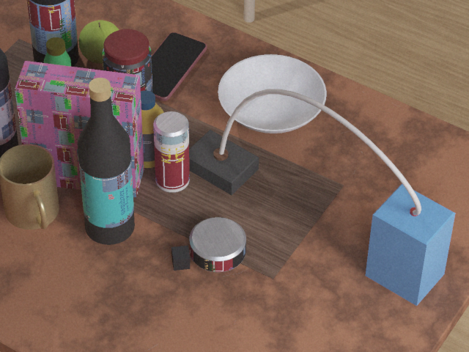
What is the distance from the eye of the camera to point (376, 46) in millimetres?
3932

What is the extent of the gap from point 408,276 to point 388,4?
75.15 inches

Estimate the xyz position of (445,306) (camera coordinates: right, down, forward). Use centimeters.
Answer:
(30.9, 19.1, 226.5)

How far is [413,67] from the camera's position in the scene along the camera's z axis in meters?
3.883

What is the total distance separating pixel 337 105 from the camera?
2539mm

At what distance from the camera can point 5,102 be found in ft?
7.748

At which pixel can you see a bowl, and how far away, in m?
[272,106], 2.530 m

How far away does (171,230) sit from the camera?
92.73 inches

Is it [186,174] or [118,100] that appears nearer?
[118,100]

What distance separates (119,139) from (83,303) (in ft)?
0.829

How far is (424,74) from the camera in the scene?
3866 millimetres

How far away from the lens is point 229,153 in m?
2.420

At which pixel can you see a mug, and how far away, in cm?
[34,196], 228.5 cm

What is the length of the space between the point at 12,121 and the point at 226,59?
40.4cm

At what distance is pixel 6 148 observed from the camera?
2.427 metres

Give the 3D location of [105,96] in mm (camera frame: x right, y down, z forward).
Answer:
(-179, -110, 2135)

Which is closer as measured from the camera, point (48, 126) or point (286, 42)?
point (48, 126)

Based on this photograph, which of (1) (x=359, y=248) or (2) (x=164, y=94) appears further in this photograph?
(2) (x=164, y=94)

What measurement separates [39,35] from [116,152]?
0.409 m
